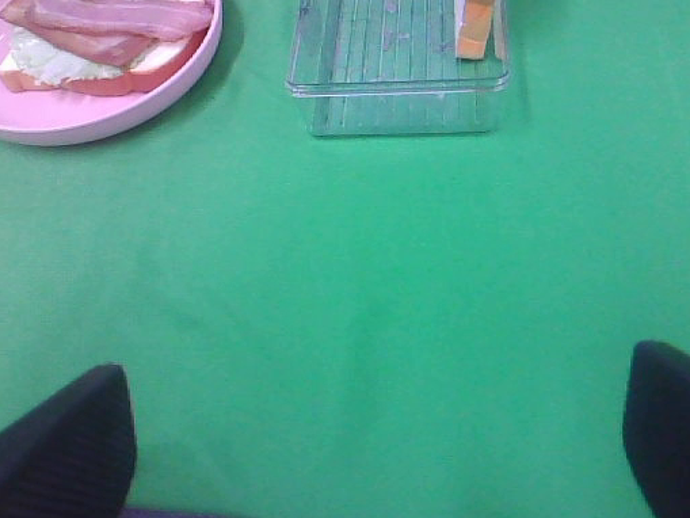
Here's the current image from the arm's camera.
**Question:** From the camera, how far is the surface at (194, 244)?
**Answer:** 39.7 cm

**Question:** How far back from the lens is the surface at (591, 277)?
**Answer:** 35.4 cm

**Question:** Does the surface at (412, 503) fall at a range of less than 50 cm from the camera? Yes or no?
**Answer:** yes

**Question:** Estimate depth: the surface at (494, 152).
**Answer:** 40.6 cm

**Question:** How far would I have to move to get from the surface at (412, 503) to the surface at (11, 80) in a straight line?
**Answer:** 38.0 cm

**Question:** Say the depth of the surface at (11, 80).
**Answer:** 46.8 cm

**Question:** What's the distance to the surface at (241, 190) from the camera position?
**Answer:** 41.5 cm

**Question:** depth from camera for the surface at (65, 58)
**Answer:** 45.5 cm

